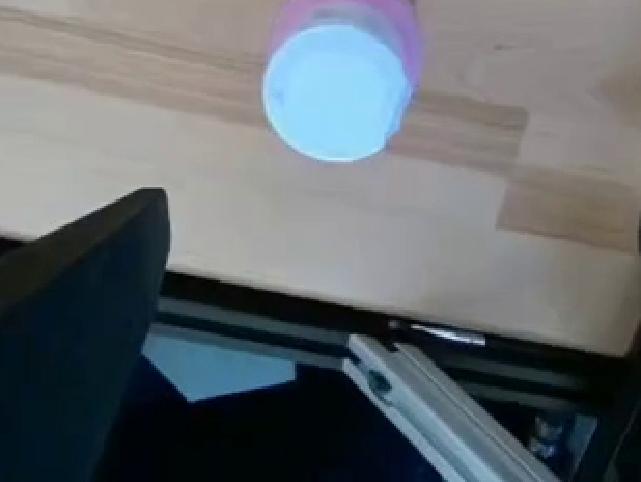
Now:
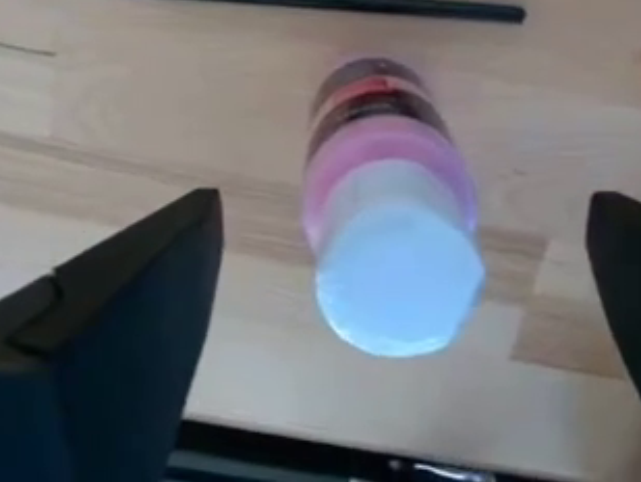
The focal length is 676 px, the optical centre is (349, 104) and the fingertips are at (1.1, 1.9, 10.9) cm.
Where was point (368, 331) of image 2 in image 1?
[310, 137]
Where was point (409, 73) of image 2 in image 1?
out of view
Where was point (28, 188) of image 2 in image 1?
[55, 63]
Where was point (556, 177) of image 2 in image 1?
[535, 52]
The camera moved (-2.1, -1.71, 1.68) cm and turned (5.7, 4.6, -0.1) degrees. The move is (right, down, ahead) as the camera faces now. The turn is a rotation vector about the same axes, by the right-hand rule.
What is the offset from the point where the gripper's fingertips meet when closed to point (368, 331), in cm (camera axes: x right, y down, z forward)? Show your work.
In image 1: (310, 137)
Lens distortion: small
With the camera's turn undone = (310, 137) rotated by (-5.7, -4.6, 0.1) degrees = (254, 205)
Parallax in y = 205 − 331 = -126 px
Pixels from centre = 205 − 104 = 101 px
Depth = (focal length × move down − pixels from centre × move ahead) ÷ parallax = (676 × (-1.71) − 101 × 1.68) ÷ (-126) = (-1155.96 − 169.68) ÷ (-126) = -1325.64 ÷ (-126) = 10.5 cm
Right of the camera = (x − centre x) × depth ÷ focal length = (368 − 349) × 10.5 ÷ 676 = 0.3 cm
Down from the camera = (y − centre y) × depth ÷ focal length = (331 − 104) × 10.5 ÷ 676 = 3.5 cm
From the fingertips = (right, down, depth) − fingertips = (0.3, 3.5, 10.5) − (1.1, 1.9, 10.9) = (-0.8, 1.6, -0.4) cm
Would closing now pinch that exact spot? maybe
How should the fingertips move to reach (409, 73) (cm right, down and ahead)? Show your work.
In image 1: out of view, so can't triangulate
Depth by eye ≈ 18.2 cm
Right of the camera = (x − centre x) × depth ÷ focal length = (409 − 349) × 18.2 ÷ 676 = 1.6 cm
Down from the camera = (y − centre y) × depth ÷ focal length = (73 − 104) × 18.2 ÷ 676 = -0.8 cm
From the fingertips = (right, down, depth) − fingertips = (1.6, -0.8, 18.2) − (1.1, 1.9, 10.9) = (0.5, -2.7, 7.3) cm
Would closing now pinch that exact spot? no
